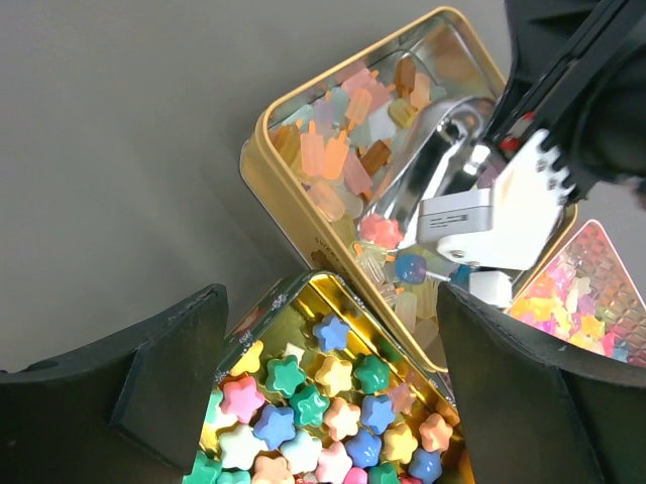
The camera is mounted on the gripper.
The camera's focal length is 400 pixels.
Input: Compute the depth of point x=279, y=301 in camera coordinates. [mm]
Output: 203 millimeters
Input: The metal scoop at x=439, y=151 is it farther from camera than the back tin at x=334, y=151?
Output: No
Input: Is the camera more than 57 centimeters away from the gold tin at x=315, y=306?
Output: No
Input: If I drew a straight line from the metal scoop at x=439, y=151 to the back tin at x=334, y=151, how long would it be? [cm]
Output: 7.1 centimeters
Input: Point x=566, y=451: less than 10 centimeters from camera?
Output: Yes
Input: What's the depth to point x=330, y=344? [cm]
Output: 23.3 centimeters
